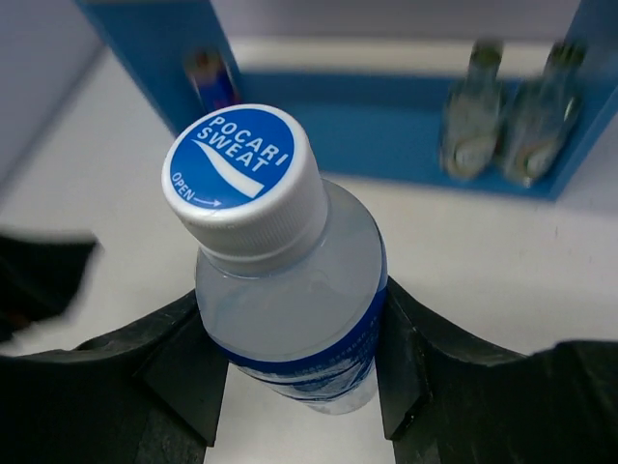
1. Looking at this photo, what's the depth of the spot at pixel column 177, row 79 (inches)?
20.3 inches
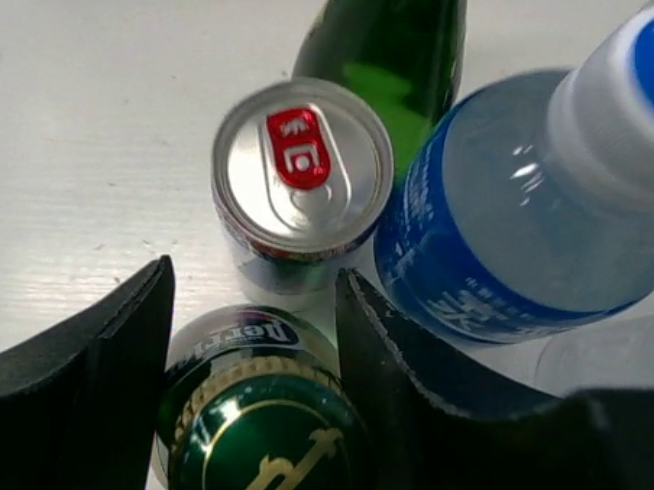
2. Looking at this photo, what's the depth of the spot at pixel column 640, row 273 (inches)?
4.9 inches
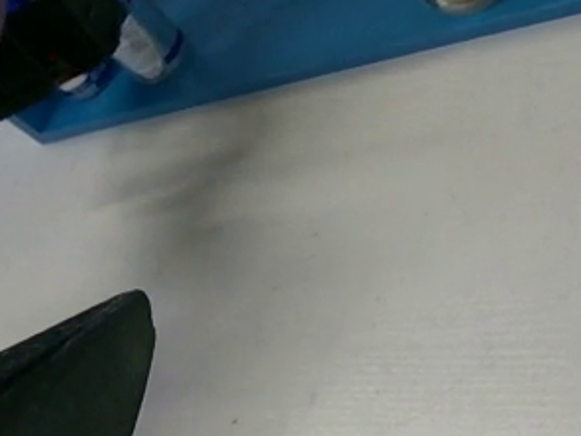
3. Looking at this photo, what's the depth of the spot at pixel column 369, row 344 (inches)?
16.3 inches
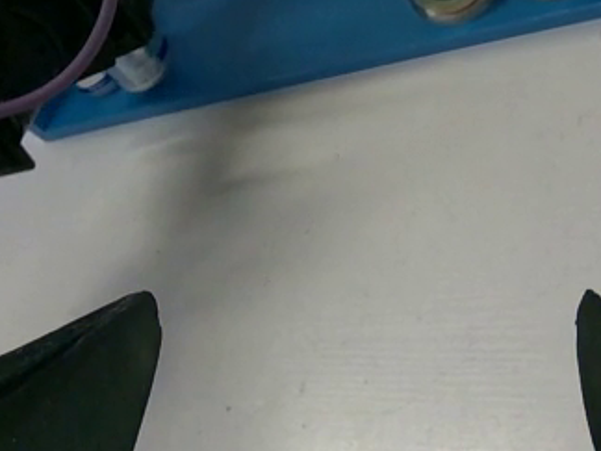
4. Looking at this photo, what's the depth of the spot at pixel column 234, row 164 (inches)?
21.2 inches
